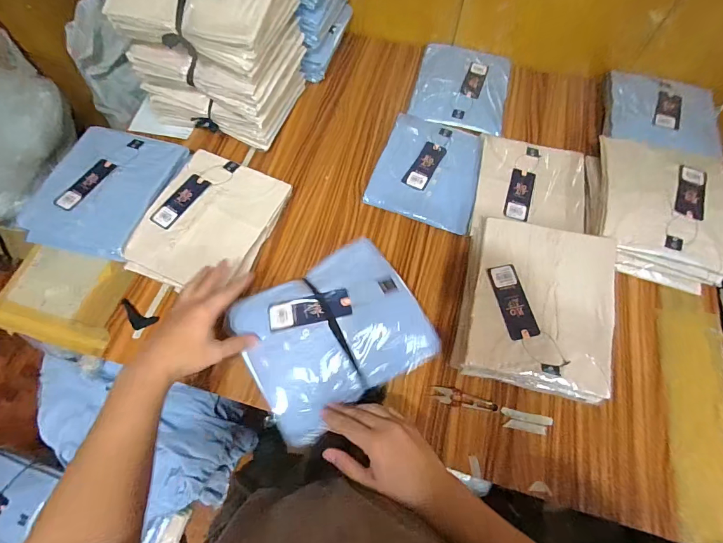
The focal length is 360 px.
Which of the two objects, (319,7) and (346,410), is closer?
(346,410)

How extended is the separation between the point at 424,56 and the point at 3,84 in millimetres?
1228

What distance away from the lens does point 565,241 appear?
59.7 centimetres

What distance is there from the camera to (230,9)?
1.822 feet

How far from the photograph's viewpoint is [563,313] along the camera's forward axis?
56.2 cm

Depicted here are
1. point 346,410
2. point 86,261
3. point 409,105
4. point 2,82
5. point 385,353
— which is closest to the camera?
point 346,410

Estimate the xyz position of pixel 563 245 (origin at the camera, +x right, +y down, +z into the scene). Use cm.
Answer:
(33.1, -4.2, 59.6)

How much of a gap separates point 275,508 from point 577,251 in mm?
566

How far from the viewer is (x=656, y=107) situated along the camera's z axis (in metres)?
0.74

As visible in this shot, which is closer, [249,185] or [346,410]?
[346,410]

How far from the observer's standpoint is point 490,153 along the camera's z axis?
2.411ft

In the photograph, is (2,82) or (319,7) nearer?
(319,7)

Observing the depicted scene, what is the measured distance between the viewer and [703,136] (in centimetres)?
69.1

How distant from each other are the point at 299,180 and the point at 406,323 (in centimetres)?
37.9

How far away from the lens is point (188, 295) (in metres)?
0.49

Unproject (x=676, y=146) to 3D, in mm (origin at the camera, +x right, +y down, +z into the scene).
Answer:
(585, -231, 676)

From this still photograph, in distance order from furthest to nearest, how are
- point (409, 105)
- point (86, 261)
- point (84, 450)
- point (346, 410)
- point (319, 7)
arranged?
point (409, 105)
point (319, 7)
point (86, 261)
point (346, 410)
point (84, 450)

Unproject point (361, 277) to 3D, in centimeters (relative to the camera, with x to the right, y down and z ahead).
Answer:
(0.0, 0.9, 55.9)

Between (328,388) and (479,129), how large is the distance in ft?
1.98

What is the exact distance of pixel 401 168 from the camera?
726 millimetres

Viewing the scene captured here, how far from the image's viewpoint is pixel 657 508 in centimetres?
51.9

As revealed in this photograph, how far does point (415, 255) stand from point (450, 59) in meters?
0.51

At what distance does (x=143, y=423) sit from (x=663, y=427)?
2.371ft
